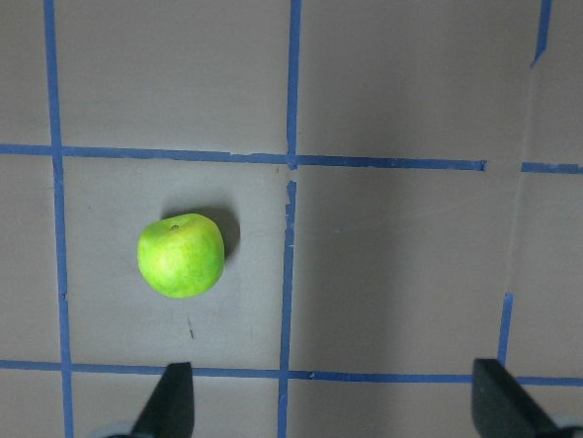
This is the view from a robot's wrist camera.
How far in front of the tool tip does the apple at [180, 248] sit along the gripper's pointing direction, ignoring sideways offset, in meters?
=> 0.250 meters
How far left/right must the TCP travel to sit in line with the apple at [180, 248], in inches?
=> Left by 4.6 inches
